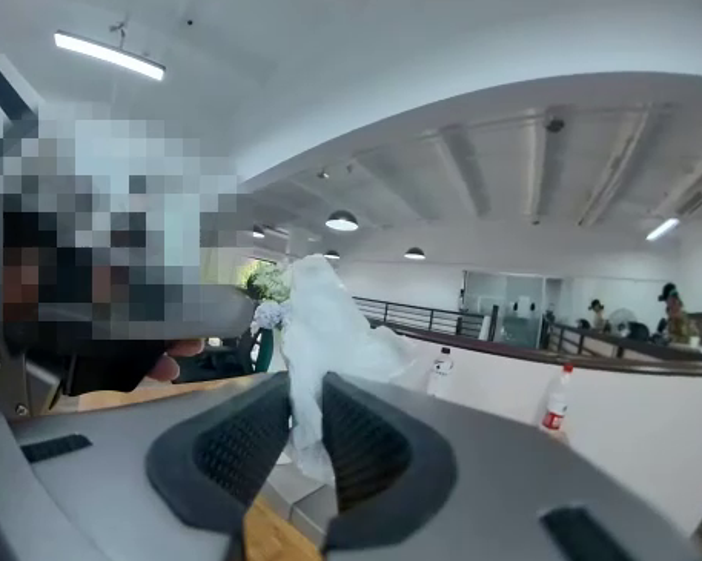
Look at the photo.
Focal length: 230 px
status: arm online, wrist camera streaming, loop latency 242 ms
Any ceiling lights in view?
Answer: Yes, there are several lights on the ceiling.
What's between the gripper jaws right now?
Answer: The jaws are holding a crumpled, thin white sheet that looks like tissue or plastic.
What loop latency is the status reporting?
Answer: The reported loop latency is 242 ms.
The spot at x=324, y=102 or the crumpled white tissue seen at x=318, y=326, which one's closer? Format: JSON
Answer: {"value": "crumpled white tissue seen at x=318, y=326"}
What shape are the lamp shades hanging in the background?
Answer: The hanging lamp shades are dome-shaped.
